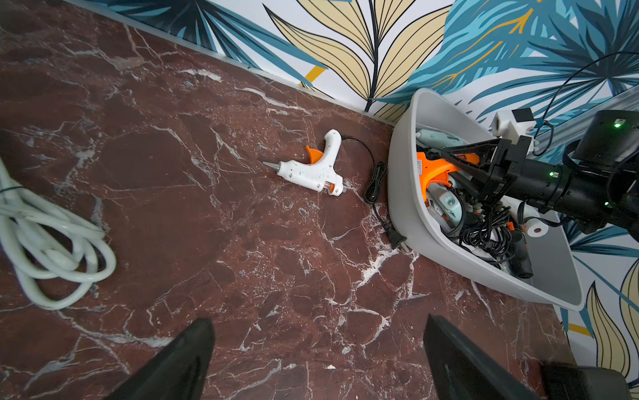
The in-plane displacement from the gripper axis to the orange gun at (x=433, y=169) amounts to 7.8 inches to the right and 1.8 inches down.
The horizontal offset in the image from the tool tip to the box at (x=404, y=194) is 5.3 inches to the right.
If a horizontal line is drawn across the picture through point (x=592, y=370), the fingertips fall above it.
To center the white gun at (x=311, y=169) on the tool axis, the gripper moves 0.4 inches to the left and 1.0 inches down.
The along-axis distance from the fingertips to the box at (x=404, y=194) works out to 10.0 inches.
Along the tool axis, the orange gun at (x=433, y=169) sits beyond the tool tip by 12.0 inches.
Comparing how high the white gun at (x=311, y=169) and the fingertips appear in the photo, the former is higher.
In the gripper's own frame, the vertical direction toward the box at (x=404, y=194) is down.
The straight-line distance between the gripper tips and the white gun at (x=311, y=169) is 10.0 inches.
